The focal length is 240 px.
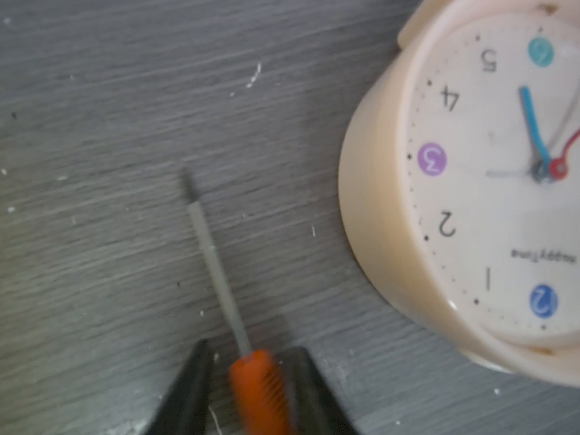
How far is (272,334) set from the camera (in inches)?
3.87

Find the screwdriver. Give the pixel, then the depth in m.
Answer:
(259,384), 0.086 m

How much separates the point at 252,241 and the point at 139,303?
1.92 inches

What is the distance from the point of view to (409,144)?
8.4cm

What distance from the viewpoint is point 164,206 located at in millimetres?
91

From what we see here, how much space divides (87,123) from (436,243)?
0.434 feet

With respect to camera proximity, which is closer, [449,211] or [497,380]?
[449,211]

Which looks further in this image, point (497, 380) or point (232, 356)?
point (497, 380)

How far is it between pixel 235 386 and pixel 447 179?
10.3 centimetres

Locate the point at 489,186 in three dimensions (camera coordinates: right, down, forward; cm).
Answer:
(6.5, -0.9, 9.0)

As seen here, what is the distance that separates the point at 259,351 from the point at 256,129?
3.29 inches

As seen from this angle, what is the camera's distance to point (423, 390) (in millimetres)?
110

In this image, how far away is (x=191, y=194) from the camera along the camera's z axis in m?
0.094

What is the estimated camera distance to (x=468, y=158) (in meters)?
0.089

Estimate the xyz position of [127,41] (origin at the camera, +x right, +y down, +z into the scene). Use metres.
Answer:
(-0.066, -0.067, 0.091)

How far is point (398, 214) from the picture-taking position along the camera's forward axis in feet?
0.235

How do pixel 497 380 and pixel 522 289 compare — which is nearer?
pixel 522 289

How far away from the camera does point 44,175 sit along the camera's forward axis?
8.2 centimetres

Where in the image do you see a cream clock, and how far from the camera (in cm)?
(488, 189), 9.0 cm
